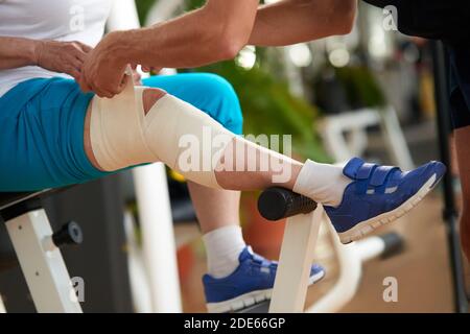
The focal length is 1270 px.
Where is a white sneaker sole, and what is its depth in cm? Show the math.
Pixel: (251, 299)
Endpoints: (208, 311), (324, 275)
Size in the image = √((324 - 208)² + (311 - 275)²) = 121 px
Actual size ≈ 27.3 cm
Distance = focal length · actual size / size in the image = 1270 · 27.3 / 121 = 286.5 cm
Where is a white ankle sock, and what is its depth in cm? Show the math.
Pixel: (322, 183)
Endpoints: (298, 176), (344, 190)
Size in the image = √((344 - 298)² + (190 - 176)²) = 48 px
Actual size ≈ 9.2 cm
Distance = focal length · actual size / size in the image = 1270 · 9.2 / 48 = 243.4 cm
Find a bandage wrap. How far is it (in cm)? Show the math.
Pixel: (156, 135)
Endpoints: (91, 120), (222, 149)
Size in the image = √((222 - 91)² + (149 - 120)²) = 134 px
Actual size ≈ 26.7 cm
Distance = focal length · actual size / size in the image = 1270 · 26.7 / 134 = 253.1 cm
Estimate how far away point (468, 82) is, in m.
2.51
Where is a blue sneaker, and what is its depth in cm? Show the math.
Pixel: (245, 284)
Endpoints: (206, 296), (322, 267)
Size in the image = √((322 - 206)² + (296 - 267)²) = 120 px
Actual size ≈ 26.9 cm
Distance = focal length · actual size / size in the image = 1270 · 26.9 / 120 = 284.7 cm
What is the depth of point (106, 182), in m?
3.89
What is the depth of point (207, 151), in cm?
245.5
